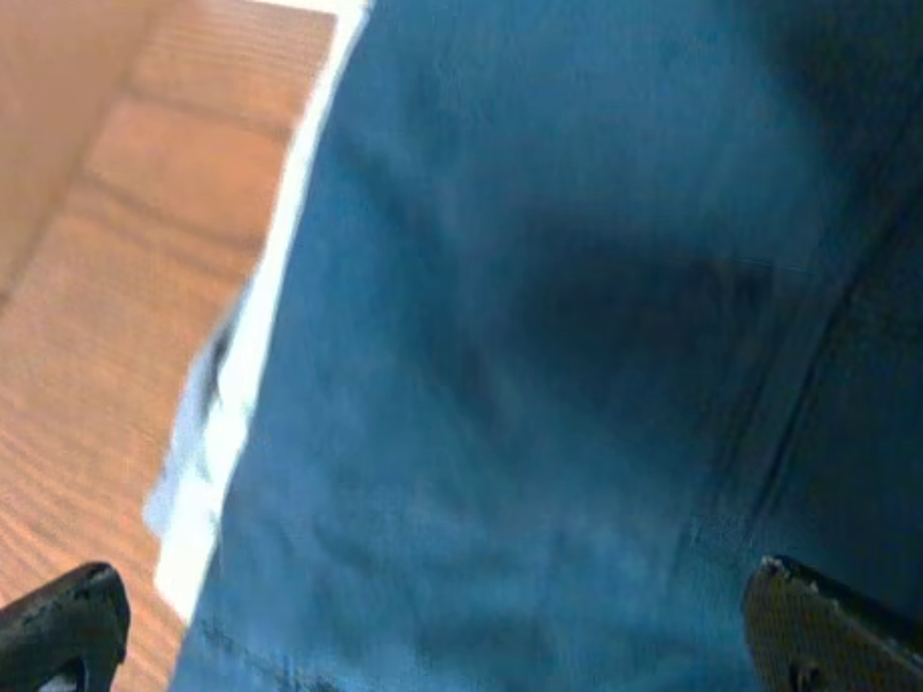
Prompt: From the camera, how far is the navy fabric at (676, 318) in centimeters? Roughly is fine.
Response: 19 cm from the camera.

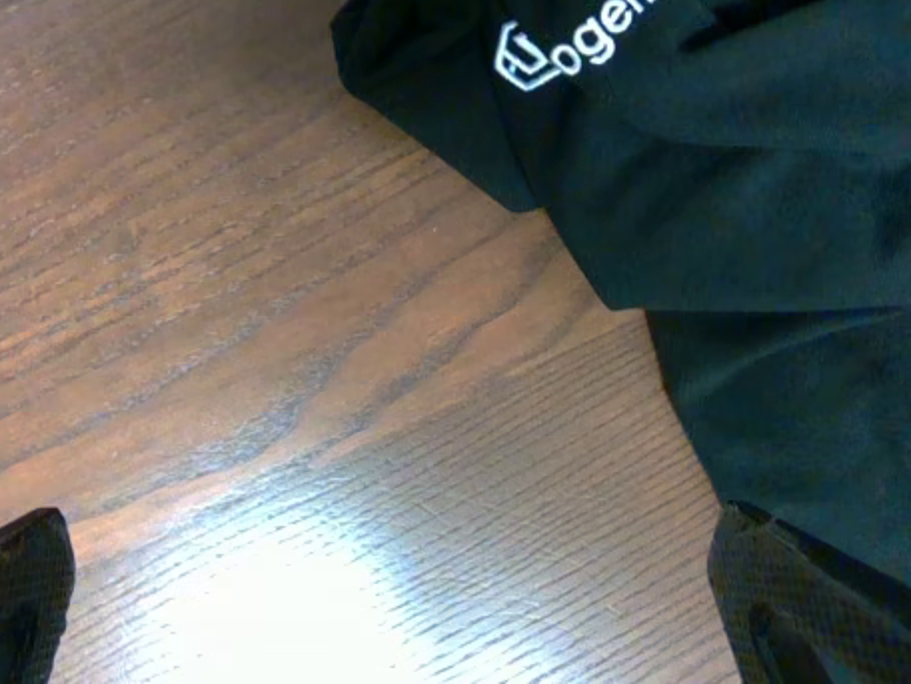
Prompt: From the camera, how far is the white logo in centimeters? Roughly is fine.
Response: 20 cm from the camera.

